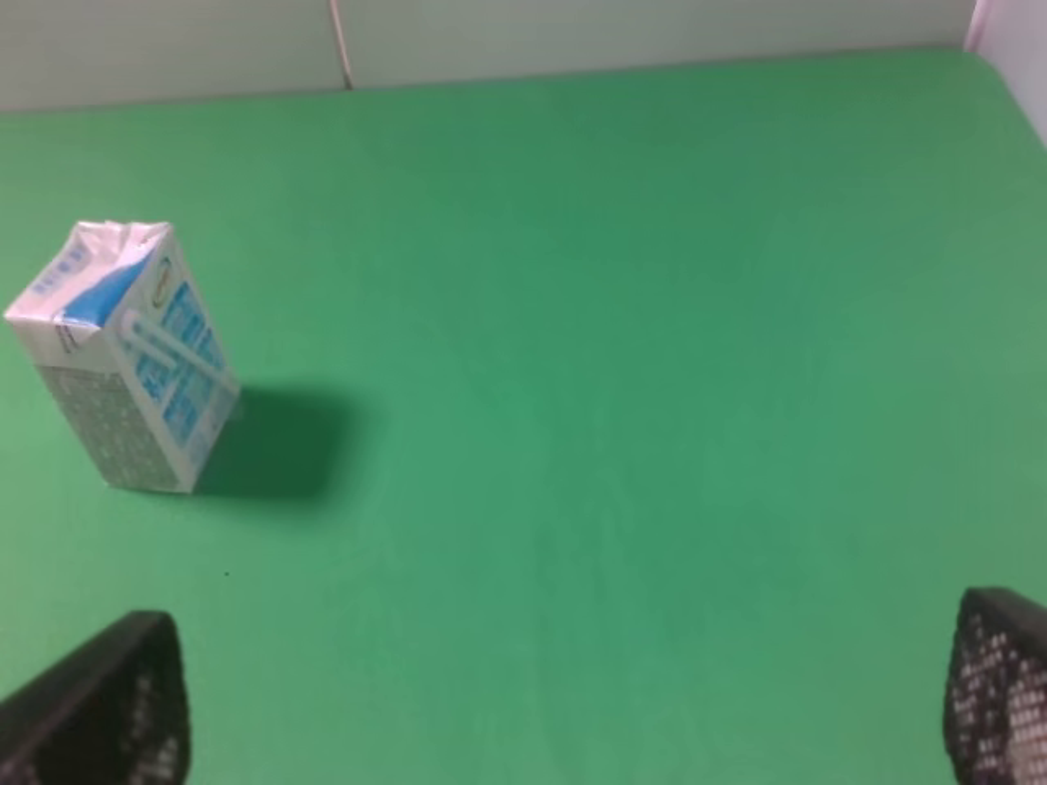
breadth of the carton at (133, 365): 7.0 cm
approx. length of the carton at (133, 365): 11.3 cm
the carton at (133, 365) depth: 39.1 cm
